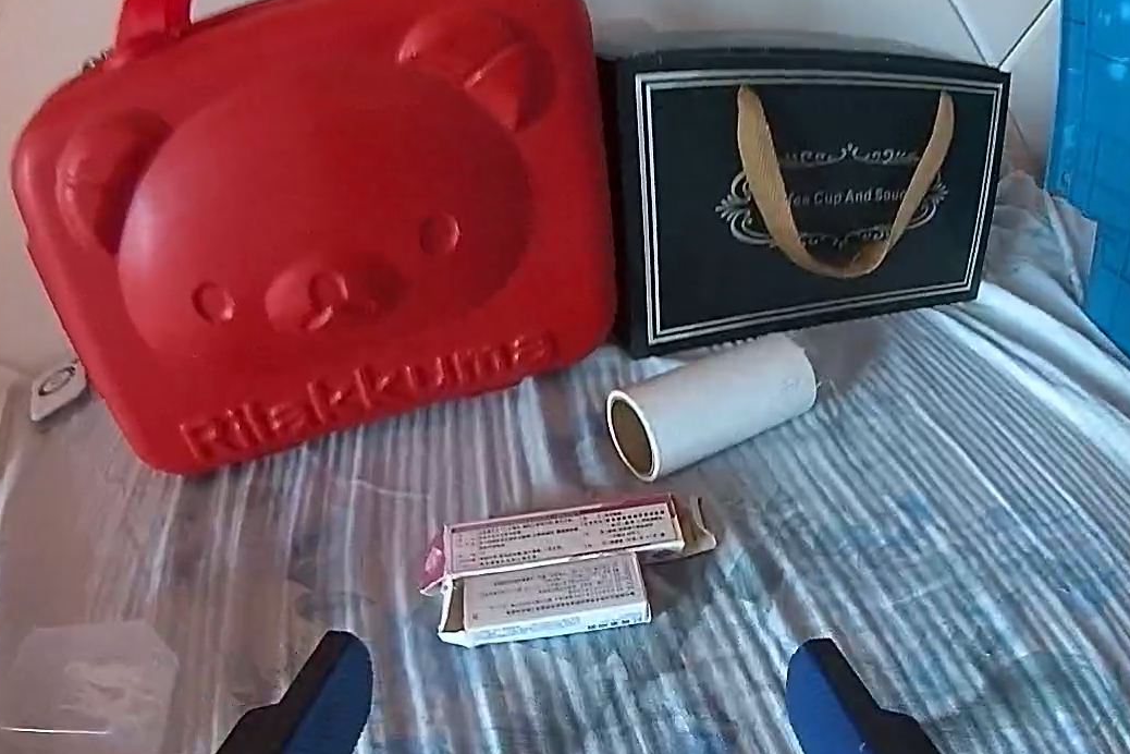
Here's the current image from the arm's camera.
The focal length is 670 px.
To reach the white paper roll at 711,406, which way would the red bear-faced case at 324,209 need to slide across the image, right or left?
right
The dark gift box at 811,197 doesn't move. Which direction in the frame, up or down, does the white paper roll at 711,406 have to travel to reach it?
up
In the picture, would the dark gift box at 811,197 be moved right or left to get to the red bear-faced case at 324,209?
left
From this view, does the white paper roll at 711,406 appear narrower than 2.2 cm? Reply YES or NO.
NO
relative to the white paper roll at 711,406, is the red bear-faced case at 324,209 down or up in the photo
up
